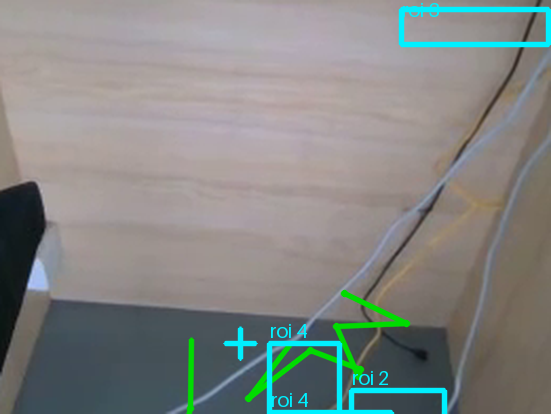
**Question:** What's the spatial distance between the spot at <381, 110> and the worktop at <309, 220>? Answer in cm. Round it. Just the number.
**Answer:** 21

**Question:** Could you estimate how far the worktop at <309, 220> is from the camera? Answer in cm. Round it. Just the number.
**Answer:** 104

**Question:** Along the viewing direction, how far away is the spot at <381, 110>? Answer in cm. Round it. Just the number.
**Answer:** 91

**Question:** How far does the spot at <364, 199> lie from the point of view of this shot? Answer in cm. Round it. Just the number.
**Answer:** 101

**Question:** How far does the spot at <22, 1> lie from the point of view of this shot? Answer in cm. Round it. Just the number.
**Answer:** 82

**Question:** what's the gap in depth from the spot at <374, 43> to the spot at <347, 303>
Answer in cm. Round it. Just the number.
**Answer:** 31

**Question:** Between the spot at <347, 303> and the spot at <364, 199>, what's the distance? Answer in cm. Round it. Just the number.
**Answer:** 22

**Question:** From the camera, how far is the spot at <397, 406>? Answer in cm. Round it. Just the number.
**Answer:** 109

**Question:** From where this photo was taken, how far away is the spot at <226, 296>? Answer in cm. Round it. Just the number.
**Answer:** 116

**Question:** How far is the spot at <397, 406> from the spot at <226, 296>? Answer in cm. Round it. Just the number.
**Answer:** 32

